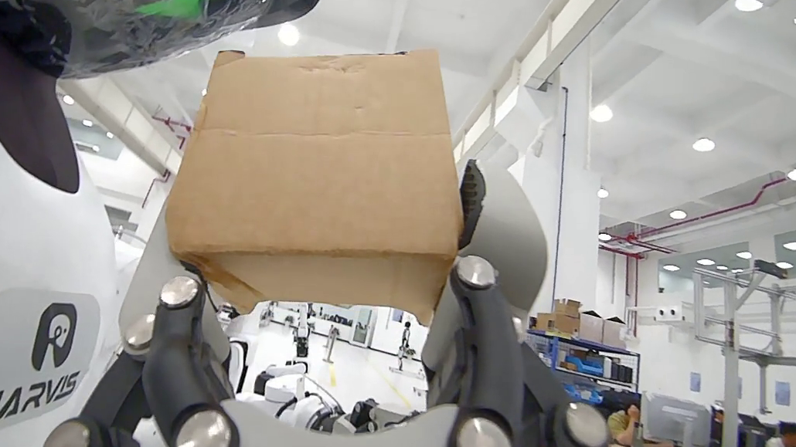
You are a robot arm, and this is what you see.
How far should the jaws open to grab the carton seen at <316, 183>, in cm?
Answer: 7.9 centimetres
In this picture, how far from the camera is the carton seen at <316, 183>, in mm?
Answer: 105 millimetres
